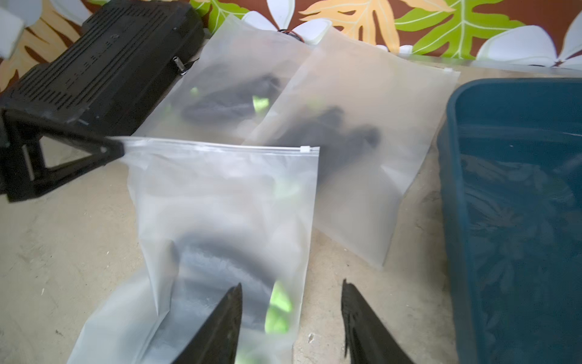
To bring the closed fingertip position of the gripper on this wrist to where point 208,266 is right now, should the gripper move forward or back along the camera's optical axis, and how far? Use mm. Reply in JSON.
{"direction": "forward", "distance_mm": 153}

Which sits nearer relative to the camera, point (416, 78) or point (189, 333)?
point (189, 333)

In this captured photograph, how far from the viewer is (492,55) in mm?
367

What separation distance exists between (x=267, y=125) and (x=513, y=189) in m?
0.338

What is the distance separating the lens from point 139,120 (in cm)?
40.7

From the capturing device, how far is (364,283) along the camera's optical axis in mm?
243

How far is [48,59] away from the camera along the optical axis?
18.64 inches

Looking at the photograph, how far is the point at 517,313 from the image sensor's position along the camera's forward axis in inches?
8.24

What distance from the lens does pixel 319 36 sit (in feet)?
1.493

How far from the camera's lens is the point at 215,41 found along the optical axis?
437 mm

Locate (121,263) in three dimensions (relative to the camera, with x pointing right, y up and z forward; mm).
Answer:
(-249, -114, 302)

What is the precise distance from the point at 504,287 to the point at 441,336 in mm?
85

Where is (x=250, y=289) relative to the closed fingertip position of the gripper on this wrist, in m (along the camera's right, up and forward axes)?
(-0.047, -0.068, 0.144)

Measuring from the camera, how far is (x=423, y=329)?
217 mm

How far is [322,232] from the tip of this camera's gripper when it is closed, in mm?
183

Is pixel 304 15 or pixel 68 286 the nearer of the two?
pixel 68 286

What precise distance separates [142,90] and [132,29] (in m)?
0.151

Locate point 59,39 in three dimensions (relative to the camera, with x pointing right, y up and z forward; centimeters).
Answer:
(-54.5, 31.2, 48.3)

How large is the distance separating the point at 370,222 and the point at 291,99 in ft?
0.716

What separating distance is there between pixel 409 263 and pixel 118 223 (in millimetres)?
431

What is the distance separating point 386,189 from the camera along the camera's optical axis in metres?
0.283

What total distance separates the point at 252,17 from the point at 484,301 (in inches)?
24.30

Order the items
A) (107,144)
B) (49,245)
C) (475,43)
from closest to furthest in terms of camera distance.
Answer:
(107,144) → (49,245) → (475,43)

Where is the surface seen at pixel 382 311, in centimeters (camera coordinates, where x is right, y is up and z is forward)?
(10.5, -13.6, 23.0)

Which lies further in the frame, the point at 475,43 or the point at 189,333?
the point at 475,43

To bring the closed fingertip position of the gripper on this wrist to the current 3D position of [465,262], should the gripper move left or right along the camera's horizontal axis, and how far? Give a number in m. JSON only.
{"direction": "right", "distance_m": 0.150}

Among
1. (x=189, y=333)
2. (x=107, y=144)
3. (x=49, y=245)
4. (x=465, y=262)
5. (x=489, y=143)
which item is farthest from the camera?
(x=49, y=245)
